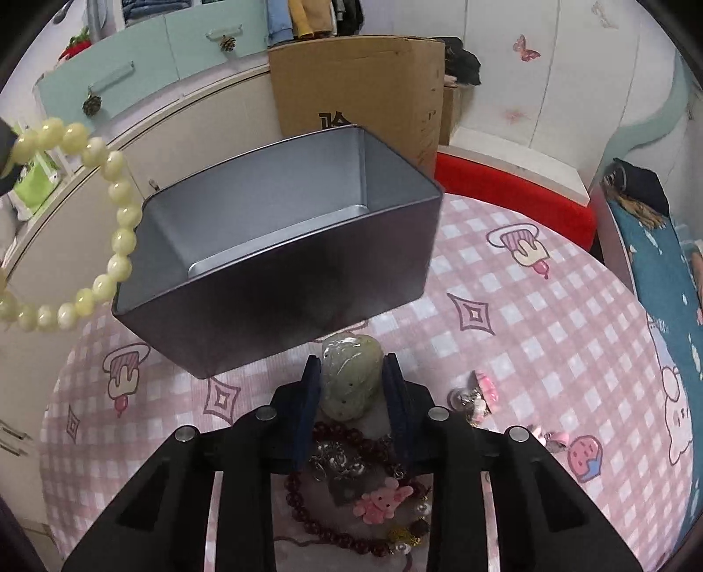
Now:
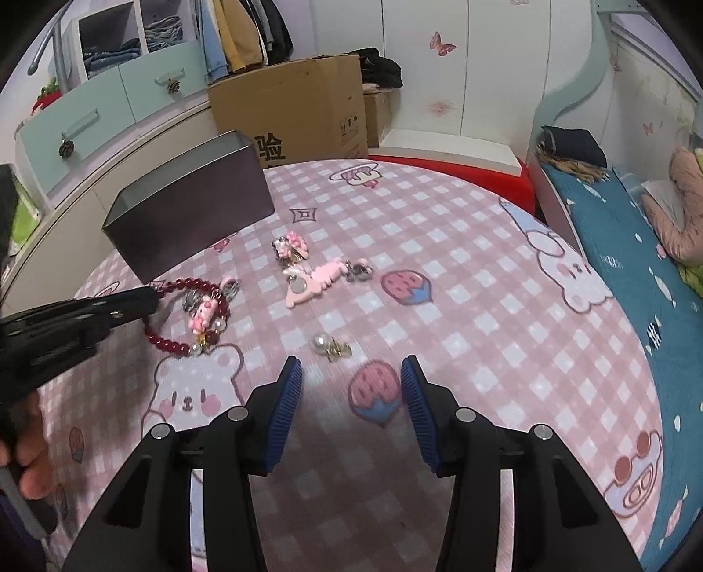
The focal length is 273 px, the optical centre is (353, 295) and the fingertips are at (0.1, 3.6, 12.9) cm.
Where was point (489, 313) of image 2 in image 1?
[628, 480]
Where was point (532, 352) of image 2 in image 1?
[639, 511]
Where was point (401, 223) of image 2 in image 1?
[583, 356]
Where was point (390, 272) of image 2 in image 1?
[575, 439]
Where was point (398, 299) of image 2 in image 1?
[578, 477]
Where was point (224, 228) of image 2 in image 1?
[349, 316]
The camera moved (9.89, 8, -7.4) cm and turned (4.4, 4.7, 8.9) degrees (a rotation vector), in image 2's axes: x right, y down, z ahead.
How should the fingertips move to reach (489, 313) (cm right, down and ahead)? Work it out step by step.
Same point in image 1: (628, 480)
Lens distortion: too large to triangulate
Depth by eye ≈ 14.4 cm
Right of the camera ≈ 7.9 cm
Down from the camera ≈ 1.1 cm
From the fingertips = (right, down, depth) − fingertips = (7.9, 1.1, 14.4) − (0.1, 3.6, 12.9) = (7.8, -2.5, 1.5) cm
Between the fingers? no
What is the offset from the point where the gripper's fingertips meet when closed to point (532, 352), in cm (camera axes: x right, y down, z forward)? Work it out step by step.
Same point in image 1: (639, 511)
Lens distortion: too large to triangulate
Depth by eye ≈ 12.5 cm
Right of the camera ≈ 10.0 cm
Down from the camera ≈ 3.2 cm
From the fingertips = (right, down, depth) − fingertips = (10.0, 3.2, 12.5) − (0.1, 3.6, 12.9) = (9.9, -0.4, -0.4) cm
Between the fingers? no
